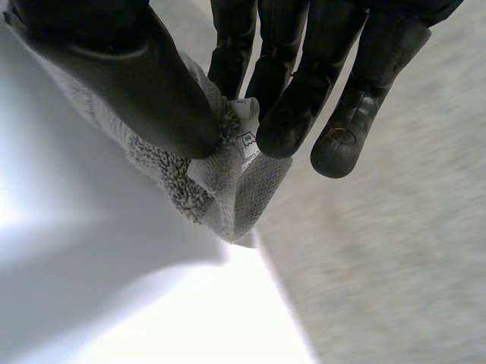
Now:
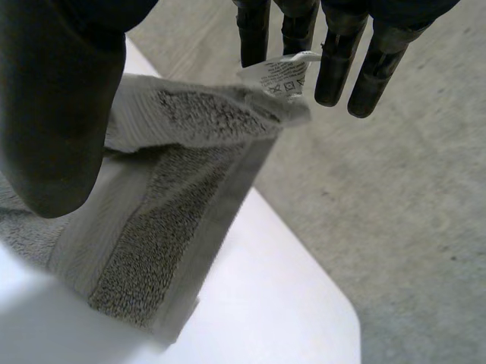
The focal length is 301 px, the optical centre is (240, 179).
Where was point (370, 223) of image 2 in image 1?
[372, 315]
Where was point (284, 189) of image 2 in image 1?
[289, 254]
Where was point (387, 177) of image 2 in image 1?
[400, 271]
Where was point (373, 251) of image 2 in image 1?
[368, 346]
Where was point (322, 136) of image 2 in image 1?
[340, 212]
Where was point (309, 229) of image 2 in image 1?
[305, 303]
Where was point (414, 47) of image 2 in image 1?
[454, 148]
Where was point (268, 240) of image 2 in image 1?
[261, 308]
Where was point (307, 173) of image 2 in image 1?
[317, 244]
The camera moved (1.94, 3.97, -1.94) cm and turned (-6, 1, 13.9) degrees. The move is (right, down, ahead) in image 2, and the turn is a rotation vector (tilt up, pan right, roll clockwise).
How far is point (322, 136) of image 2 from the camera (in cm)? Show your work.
In image 1: (340, 212)
Lens distortion: small
Without the rotation = (340, 212) rotated by (6, -1, -13.9) degrees = (335, 156)
Parallax in y = 156 - 136 = 20 px
Pixels from centre = 156 - 179 = -23 px
Depth = (focal length × move down - pixels from centre × move ahead) / parallax = (301 × 3.97 - (-23) × (-1.94)) / 20 = (1194.97 - 44.62) / 20 = 1150.35 / 20 = 57.5 cm
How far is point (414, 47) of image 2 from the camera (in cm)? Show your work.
In image 1: (454, 148)
Lens distortion: small
Without the rotation = (454, 148) rotated by (6, -1, -13.9) degrees = (434, 66)
Parallax in x = 434 - 414 = 20 px
Pixels from centre = 434 - 240 = 194 px
Depth = (focal length × move right - pixels from centre × move ahead) / parallax = (301 × 1.94 - 194 × (-1.94)) / 20 = (583.94 - (-376.36)) / 20 = 960.3 / 20 = 48.0 cm
